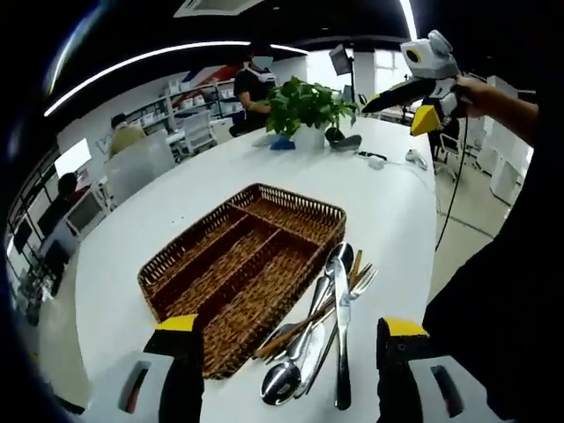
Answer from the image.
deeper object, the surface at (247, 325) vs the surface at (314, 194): The surface at (314, 194)
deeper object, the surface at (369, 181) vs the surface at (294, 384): The surface at (369, 181)
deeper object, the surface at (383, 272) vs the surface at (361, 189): The surface at (361, 189)
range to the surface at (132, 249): 0.388 meters
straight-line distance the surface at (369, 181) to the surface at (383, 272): 0.330 meters
